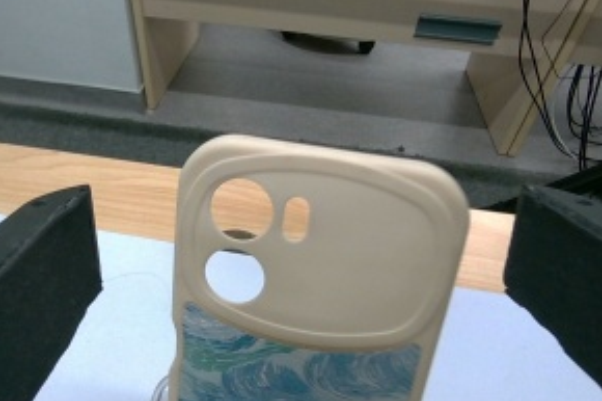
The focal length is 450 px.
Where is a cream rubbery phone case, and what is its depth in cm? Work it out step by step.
Position in the image: (310, 356)
Opposite edges: (174, 277), (450, 291)
Size in the image = sqrt((450 - 174)**2 + (291 - 277)**2) = 276 px
True size ~ 8.0 cm
Depth = focal length * true size / size in the image = 450 * 8.0 / 276 = 13.0 cm
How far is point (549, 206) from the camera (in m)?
0.078
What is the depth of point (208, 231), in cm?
13.2
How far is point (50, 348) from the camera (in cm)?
7.3
